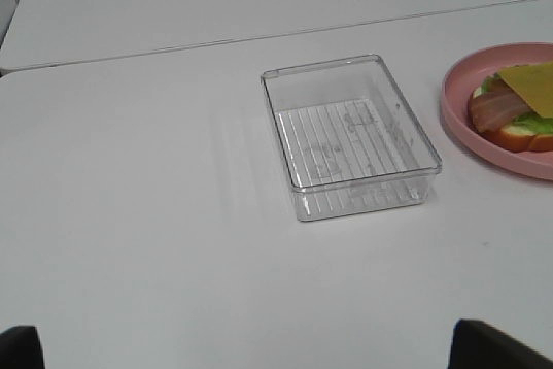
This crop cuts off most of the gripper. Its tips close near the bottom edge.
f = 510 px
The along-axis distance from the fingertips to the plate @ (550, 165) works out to 347 mm.
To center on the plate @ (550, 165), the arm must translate right.
